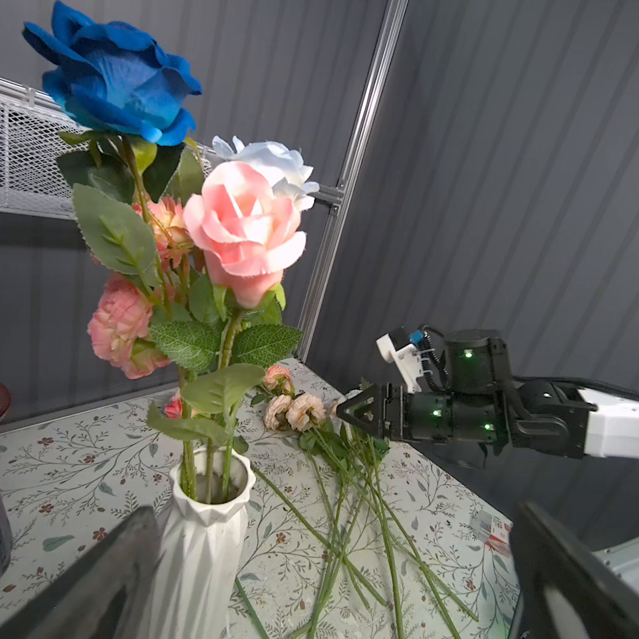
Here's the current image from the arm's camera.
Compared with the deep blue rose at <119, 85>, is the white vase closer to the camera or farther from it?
farther
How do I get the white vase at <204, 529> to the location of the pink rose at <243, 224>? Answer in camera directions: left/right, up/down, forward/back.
65 millimeters to the right / 197 millimeters up / 131 millimeters back
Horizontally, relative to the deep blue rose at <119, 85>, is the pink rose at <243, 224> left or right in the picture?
right
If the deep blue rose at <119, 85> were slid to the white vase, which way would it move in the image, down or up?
down
